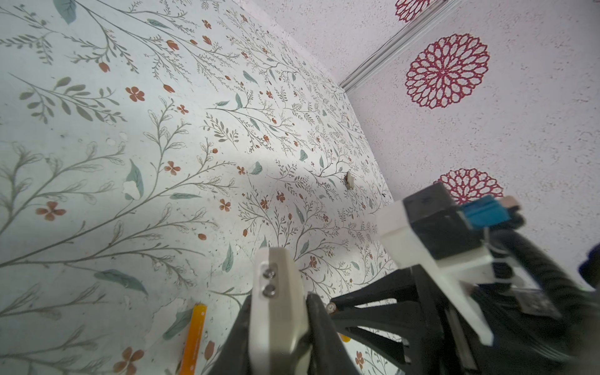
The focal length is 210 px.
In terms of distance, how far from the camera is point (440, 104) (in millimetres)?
666

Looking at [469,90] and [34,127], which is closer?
[34,127]

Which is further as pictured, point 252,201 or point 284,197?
point 284,197

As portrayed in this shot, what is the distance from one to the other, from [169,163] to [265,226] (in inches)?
4.84

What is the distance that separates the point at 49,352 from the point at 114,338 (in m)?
0.029

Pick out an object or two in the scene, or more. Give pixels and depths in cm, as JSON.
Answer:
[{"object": "remote", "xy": [276, 308], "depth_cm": 6.7}]

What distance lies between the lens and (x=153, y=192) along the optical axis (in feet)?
0.606

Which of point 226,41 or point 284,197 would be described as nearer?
point 284,197

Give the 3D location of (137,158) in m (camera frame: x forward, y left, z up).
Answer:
(0.187, 0.128, 0.022)

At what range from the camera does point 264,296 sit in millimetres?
70

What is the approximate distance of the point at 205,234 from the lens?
0.202 metres

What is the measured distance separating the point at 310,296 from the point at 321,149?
0.403 m

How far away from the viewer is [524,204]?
0.536 meters

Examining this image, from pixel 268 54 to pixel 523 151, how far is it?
687 mm

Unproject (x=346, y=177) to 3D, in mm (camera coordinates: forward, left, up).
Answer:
(494, -150, 19)

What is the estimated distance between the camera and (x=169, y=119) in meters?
0.225

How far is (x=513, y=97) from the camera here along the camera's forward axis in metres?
0.556

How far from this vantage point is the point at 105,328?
0.132 metres
